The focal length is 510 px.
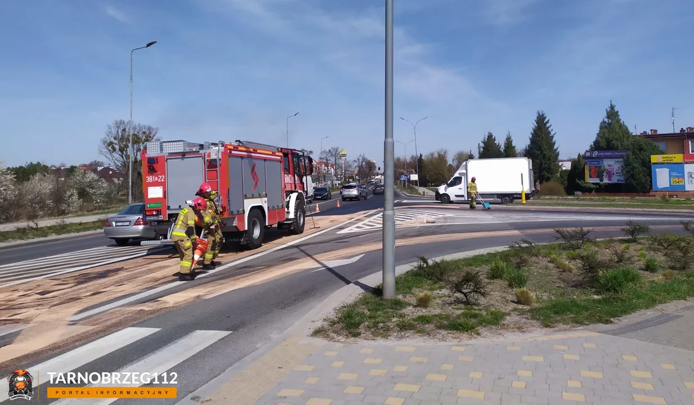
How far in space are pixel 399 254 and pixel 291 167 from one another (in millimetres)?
6596

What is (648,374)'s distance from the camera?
4.33 m

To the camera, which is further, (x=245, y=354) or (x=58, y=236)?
(x=58, y=236)

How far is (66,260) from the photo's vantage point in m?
13.9

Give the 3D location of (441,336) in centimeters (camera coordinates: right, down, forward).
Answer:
(105, 149, 563)

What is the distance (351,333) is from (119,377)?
7.97ft

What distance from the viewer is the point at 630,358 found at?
474cm

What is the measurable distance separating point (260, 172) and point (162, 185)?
2.72m

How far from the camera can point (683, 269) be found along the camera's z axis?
885 cm

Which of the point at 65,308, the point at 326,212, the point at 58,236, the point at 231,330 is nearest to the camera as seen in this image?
the point at 231,330

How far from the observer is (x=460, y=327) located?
580cm

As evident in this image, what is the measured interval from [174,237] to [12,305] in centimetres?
278

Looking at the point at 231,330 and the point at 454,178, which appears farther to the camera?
the point at 454,178

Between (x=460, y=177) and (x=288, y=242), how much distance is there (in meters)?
22.8

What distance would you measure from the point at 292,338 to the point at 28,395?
258 centimetres

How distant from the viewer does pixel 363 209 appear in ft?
103

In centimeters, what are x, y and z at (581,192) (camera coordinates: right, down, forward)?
(2383, -100, 5175)

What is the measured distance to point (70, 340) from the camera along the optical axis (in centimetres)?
616

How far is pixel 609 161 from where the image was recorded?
51.8m

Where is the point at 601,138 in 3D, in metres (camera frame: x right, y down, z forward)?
(30.39, -7.63, 60.75)

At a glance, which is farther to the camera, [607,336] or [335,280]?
[335,280]

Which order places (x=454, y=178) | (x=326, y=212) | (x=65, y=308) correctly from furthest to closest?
(x=454, y=178) > (x=326, y=212) > (x=65, y=308)

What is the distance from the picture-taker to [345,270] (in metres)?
10.4
